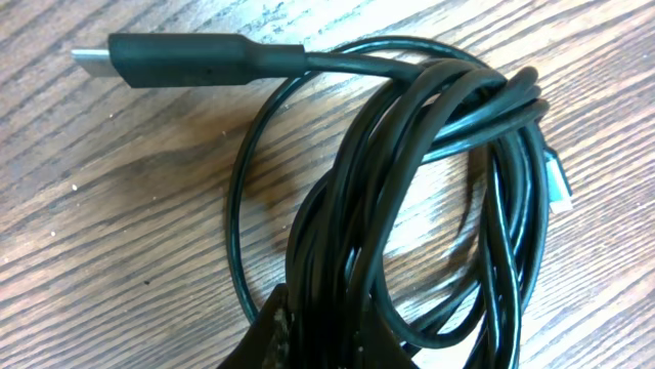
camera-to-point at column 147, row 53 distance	7.5 centimetres
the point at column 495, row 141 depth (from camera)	11.1 centimetres
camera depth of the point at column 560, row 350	17.1 centimetres
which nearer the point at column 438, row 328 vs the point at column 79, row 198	The point at column 79, row 198
